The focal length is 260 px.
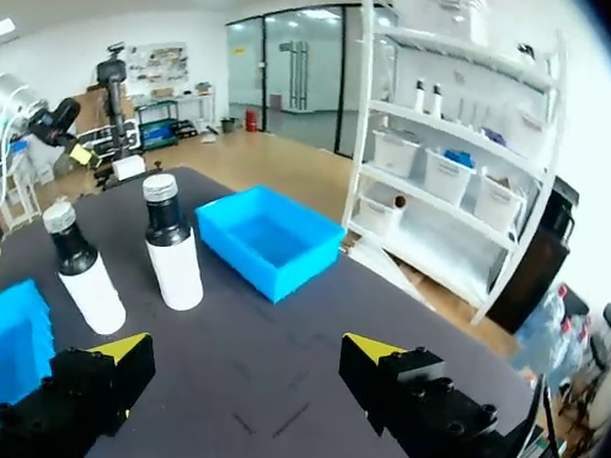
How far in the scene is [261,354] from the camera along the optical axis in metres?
0.307

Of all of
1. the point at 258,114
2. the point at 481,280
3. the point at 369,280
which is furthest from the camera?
the point at 258,114

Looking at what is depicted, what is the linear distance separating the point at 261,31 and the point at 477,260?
4.541 meters

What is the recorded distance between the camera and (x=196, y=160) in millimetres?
3019

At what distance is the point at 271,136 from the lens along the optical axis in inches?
164.89

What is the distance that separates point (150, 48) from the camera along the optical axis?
9.696 ft

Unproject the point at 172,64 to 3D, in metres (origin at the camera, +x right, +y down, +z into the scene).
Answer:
(-2.120, -2.952, 3.423)

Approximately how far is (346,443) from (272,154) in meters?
3.483

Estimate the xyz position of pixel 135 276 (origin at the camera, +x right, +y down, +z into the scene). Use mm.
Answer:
(-290, 81, 375)

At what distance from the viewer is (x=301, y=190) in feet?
8.391

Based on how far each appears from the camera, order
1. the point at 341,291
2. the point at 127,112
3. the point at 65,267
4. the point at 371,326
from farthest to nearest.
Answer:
the point at 127,112, the point at 341,291, the point at 371,326, the point at 65,267

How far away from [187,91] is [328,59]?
2.569 meters

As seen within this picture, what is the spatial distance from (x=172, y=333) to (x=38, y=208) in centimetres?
292.6

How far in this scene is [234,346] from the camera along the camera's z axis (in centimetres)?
30.8

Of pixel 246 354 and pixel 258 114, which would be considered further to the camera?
pixel 258 114

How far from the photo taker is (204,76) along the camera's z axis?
4.023 meters

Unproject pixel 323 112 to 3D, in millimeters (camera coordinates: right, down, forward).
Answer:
(330, -1744, 3628)

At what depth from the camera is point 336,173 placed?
10.059ft

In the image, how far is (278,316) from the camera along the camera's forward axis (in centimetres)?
36.5

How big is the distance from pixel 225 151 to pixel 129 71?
226.2 centimetres

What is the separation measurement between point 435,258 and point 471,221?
0.431 meters

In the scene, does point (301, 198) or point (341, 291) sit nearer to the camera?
point (341, 291)

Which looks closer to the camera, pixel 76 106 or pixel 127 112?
pixel 76 106
